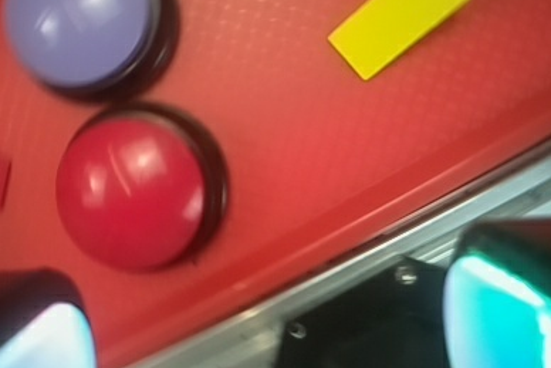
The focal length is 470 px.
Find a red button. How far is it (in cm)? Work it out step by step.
Position in the image: (129, 181)
Edges: (132, 115), (132, 270)
Size in pixels = 270 - 115 = 155 px
Real size ~ 7.5 cm
Depth = focal length * real size / size in pixels = 470 * 7.5 / 155 = 22.7 cm
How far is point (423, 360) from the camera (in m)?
0.20
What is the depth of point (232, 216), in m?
0.25
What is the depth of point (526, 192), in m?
0.23
